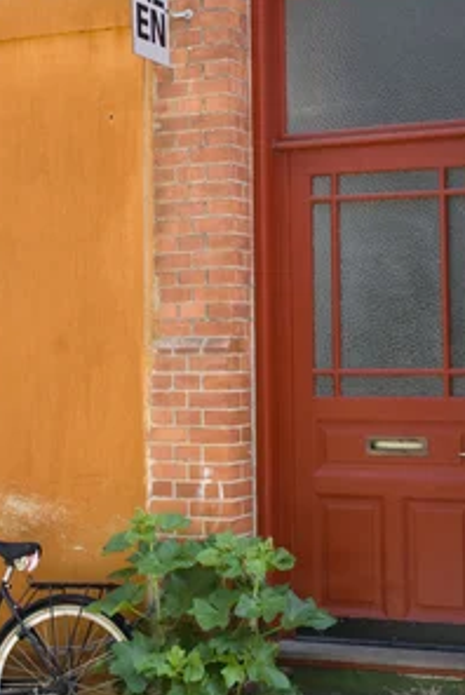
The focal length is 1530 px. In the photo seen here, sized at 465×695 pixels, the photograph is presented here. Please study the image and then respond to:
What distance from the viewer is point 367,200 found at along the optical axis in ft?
23.4

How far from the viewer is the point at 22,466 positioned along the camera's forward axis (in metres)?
7.44

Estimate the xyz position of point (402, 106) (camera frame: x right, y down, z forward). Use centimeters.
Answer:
(78, -111, 704)

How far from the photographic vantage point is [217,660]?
6.37 meters

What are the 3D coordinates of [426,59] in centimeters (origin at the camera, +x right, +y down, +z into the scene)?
(89, -132, 700)

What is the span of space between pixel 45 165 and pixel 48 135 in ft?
0.49

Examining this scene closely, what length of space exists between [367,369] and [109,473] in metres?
1.30

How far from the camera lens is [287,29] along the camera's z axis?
730cm

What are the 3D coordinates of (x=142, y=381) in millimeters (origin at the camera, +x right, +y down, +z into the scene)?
(-423, 159, 7157)

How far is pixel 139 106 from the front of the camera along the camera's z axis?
283 inches

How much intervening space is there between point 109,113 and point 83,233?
0.59 m

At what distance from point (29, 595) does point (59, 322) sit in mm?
1304

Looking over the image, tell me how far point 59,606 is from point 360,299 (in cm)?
197

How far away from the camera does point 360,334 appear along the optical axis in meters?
7.14

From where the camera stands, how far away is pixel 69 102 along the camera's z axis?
24.1ft

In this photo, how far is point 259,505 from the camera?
724 cm

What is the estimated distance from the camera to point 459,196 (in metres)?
6.94

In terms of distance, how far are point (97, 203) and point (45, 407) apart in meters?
1.02
